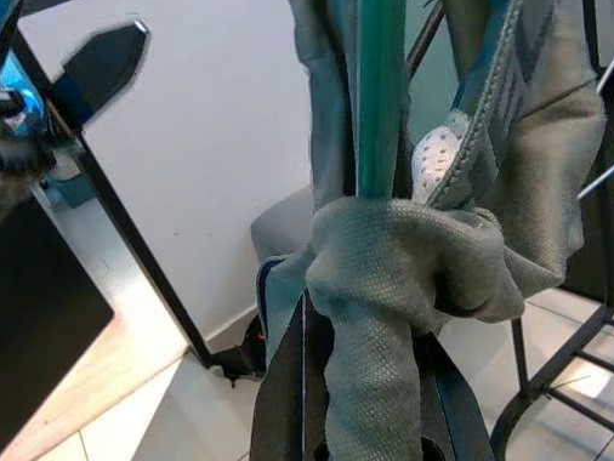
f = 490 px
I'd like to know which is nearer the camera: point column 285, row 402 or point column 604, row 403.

Point column 285, row 402.

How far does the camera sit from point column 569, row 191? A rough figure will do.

13 cm.

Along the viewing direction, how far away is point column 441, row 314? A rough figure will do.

8 cm.

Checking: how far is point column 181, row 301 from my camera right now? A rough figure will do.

124 cm.

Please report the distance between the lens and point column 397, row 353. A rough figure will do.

6 cm.

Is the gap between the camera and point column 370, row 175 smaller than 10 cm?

Yes.

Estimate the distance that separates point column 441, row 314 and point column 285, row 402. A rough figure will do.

3 cm.

